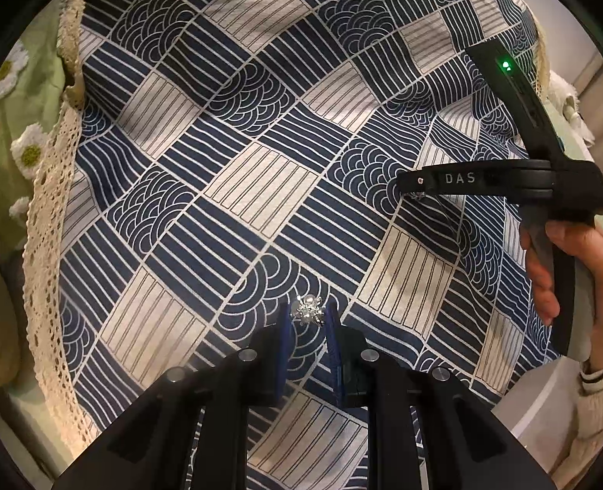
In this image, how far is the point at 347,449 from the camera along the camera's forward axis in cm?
12.1

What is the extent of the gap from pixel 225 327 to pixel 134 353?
0.076 meters

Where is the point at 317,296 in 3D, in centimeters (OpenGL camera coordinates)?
(1.1, -3.5, -16.2)

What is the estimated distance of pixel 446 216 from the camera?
203 millimetres

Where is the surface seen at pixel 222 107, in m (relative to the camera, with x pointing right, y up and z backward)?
(-0.081, 0.141, -0.205)

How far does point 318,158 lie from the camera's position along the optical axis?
0.677 feet

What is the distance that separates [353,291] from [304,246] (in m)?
0.049

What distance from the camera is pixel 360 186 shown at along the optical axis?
0.659 ft

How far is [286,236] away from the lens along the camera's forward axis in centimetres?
17.6

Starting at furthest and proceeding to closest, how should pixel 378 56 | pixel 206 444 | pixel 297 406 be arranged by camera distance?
pixel 378 56 > pixel 297 406 > pixel 206 444

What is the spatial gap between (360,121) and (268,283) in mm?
202

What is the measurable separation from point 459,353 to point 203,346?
0.203 meters

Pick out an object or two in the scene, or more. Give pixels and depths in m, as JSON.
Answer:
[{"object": "navy-and-cream patterned cloth", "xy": [242, 179], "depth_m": 0.189}]

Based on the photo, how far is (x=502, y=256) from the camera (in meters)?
0.198

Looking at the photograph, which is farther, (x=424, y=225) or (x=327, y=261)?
(x=424, y=225)

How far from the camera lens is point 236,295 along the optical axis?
6.09 inches

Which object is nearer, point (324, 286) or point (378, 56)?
point (324, 286)

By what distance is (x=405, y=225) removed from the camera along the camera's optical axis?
7.55 inches
